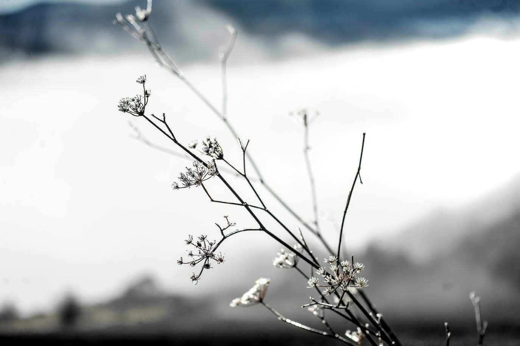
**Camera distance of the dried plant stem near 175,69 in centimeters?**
39.9

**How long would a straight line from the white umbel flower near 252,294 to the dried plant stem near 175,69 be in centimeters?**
21.3

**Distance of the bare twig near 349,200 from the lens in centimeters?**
35.3

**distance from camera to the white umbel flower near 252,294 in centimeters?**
42.5

